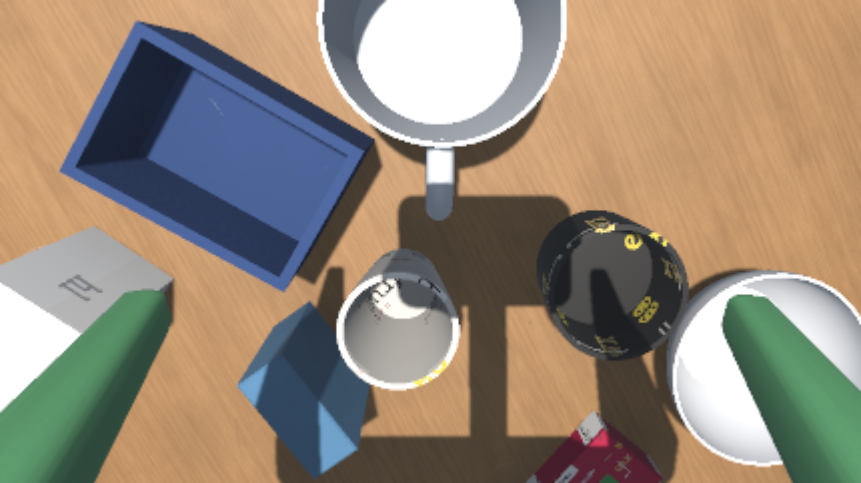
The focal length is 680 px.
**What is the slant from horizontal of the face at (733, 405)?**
about 56°

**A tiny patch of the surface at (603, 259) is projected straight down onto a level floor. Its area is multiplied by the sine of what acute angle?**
about 90°

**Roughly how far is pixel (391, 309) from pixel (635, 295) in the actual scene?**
about 114 millimeters

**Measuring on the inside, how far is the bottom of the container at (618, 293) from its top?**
about 35 millimeters

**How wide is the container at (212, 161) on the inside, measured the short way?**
about 53 millimeters

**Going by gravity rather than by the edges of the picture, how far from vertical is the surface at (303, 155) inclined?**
about 90°

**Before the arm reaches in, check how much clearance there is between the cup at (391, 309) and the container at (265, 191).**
about 22 millimeters

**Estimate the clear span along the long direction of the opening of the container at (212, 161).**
about 83 millimeters

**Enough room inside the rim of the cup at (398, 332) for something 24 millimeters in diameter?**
yes

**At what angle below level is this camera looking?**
about 77°

